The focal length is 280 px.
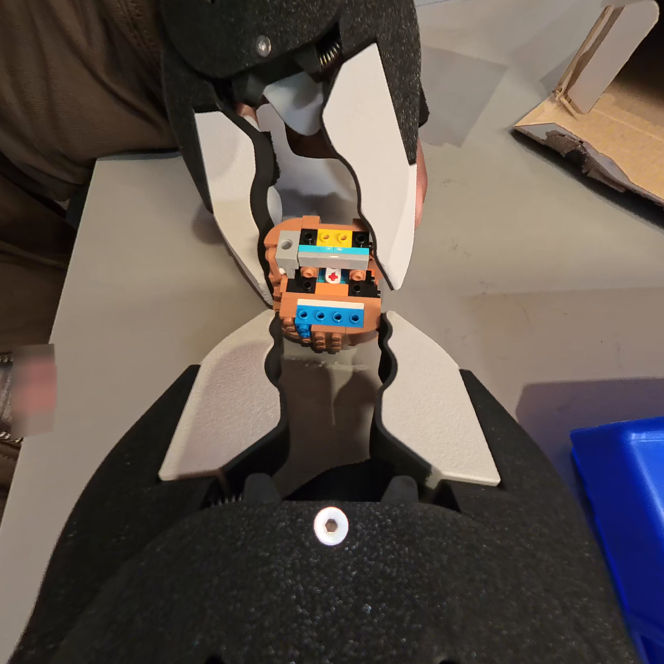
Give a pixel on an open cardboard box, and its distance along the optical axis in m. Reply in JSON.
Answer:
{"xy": [610, 126], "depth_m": 0.236}

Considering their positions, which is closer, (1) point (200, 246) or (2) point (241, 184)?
(2) point (241, 184)

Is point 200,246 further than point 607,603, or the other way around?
point 200,246

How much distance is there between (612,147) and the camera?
0.740ft

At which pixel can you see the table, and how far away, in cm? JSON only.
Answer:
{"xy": [144, 251], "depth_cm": 19.2}

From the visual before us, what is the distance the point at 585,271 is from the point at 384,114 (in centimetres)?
17.5

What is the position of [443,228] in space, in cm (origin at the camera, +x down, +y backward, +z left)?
(-7.4, -20.0, -8.0)

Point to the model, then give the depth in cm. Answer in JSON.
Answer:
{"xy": [323, 287], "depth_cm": 13.5}

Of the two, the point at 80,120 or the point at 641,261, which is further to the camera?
the point at 80,120

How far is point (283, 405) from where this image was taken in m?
0.078

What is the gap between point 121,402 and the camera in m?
0.154

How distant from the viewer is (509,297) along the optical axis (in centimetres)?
17.9

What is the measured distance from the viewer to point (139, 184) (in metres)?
0.216

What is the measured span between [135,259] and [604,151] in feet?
1.205

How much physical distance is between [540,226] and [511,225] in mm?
21

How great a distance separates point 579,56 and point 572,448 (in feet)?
1.004

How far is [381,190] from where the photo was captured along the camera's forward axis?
0.117 metres

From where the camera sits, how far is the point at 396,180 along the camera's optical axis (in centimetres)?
11.4

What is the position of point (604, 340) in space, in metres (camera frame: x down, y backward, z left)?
(0.005, -0.168, -0.164)

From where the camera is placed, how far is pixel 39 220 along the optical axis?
23.6 cm
